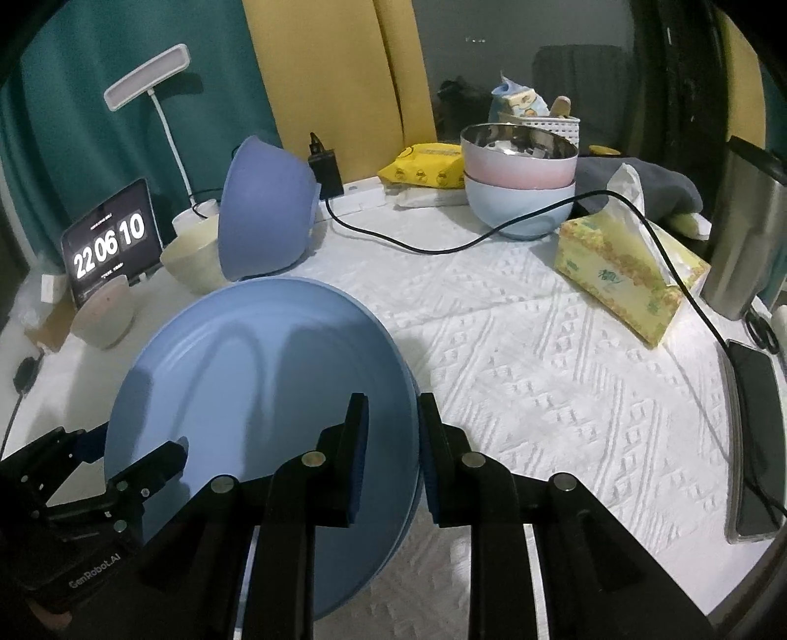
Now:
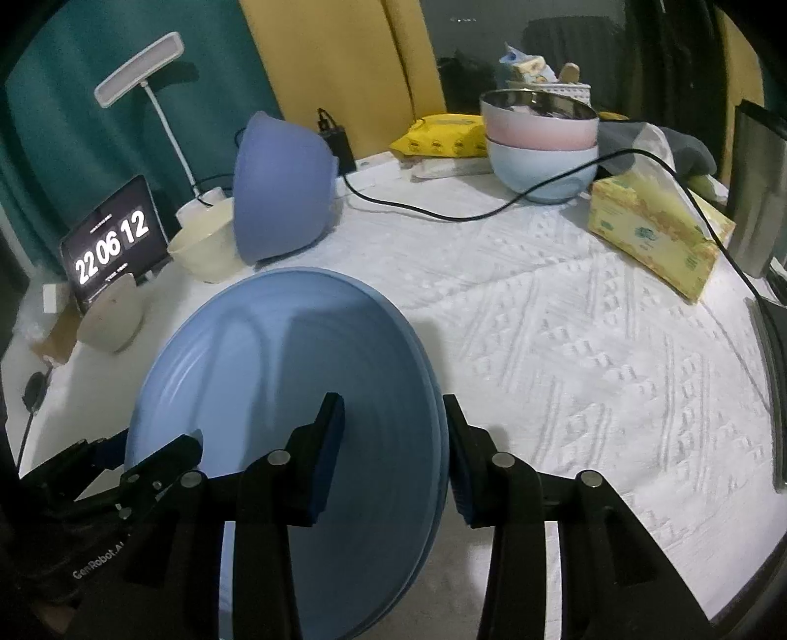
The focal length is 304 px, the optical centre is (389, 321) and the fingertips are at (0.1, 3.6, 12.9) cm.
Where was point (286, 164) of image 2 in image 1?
[269, 189]
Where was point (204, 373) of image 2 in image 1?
[191, 380]
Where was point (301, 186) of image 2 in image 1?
[284, 210]
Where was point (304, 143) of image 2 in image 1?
[289, 168]
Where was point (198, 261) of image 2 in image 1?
[188, 271]
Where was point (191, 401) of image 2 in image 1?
[175, 409]
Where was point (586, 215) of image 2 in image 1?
[554, 254]
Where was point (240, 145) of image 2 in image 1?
[230, 167]
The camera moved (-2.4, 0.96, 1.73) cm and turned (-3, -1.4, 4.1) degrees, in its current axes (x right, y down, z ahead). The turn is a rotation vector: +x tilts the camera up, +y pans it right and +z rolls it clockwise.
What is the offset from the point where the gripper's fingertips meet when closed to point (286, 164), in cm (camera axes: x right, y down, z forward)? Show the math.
Match in image 1: (269, 189)
Lens distortion: too large to triangulate
Depth ~ 21.9 cm
Right of the camera ~ -8.6 cm
Down from the camera ~ -13.1 cm
From the fingertips = (right, down, depth) - fingertips = (-8.6, -13.1, 21.9) - (0.1, 3.6, 12.9) = (-8.7, -16.7, 9.0) cm
If I closed now, would that point be between the fingertips? no
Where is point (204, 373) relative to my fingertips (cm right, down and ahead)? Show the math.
Match in image 1: (191, 380)
Lens distortion: too large to triangulate
Depth ~ 16.3 cm
Right of the camera ~ -11.6 cm
Down from the camera ~ 3.3 cm
From the fingertips = (right, down, depth) - fingertips = (-11.6, 3.3, 16.3) - (0.1, 3.6, 12.9) = (-11.7, -0.3, 3.4) cm
If I closed now, would that point be between the fingertips? no
